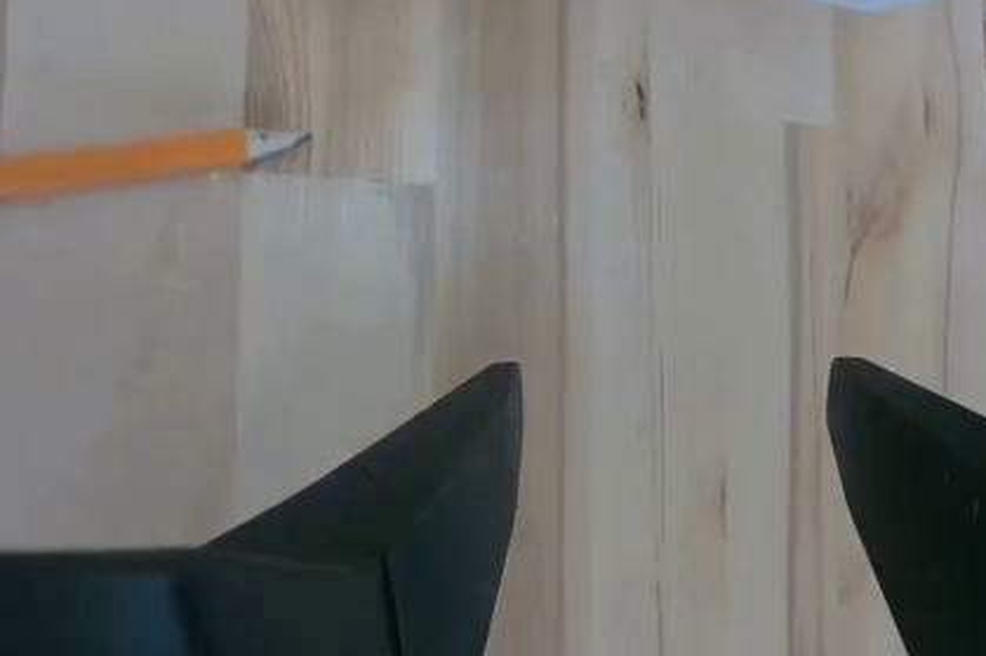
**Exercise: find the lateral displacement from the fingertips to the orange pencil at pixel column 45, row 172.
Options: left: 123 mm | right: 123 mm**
left: 123 mm

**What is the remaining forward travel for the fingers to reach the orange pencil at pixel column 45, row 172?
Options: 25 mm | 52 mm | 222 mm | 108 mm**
52 mm

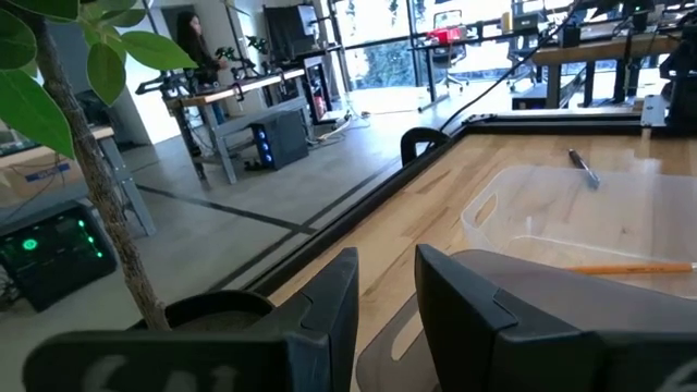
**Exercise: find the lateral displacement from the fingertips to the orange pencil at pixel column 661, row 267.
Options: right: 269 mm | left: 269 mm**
right: 269 mm

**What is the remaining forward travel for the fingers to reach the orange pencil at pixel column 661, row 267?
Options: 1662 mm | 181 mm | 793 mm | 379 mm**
181 mm

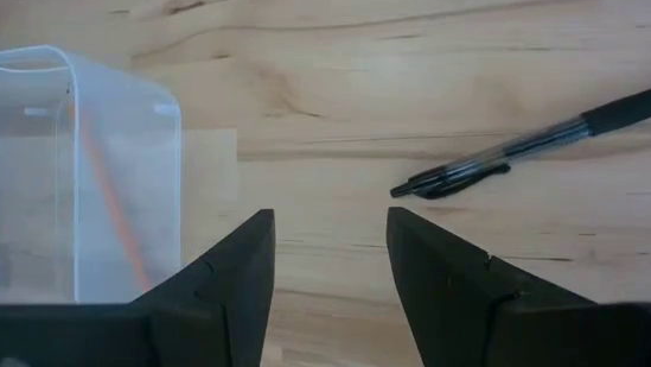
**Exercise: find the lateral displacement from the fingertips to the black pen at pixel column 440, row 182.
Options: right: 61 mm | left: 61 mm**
right: 61 mm

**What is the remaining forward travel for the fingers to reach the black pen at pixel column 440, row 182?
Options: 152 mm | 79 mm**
79 mm

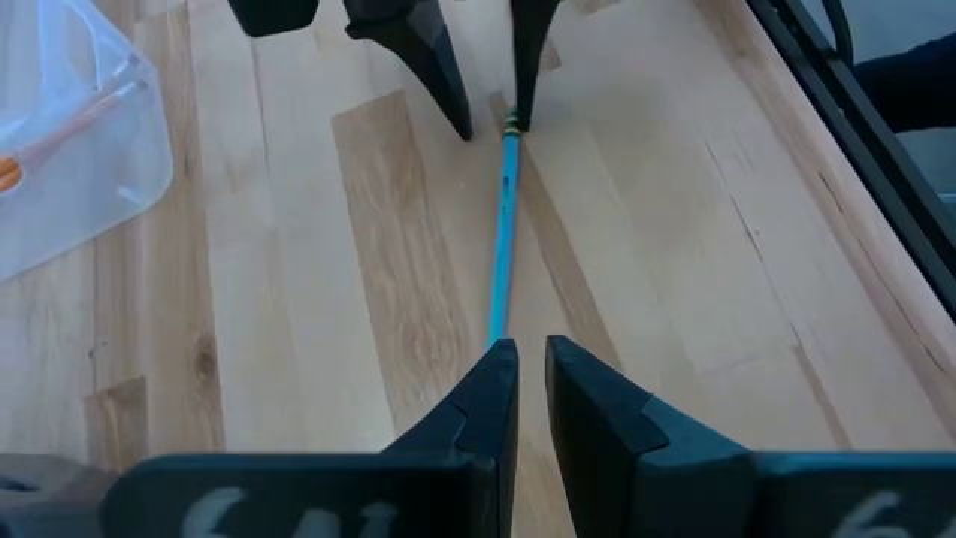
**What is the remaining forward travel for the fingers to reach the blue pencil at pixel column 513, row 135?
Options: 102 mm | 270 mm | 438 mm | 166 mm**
166 mm

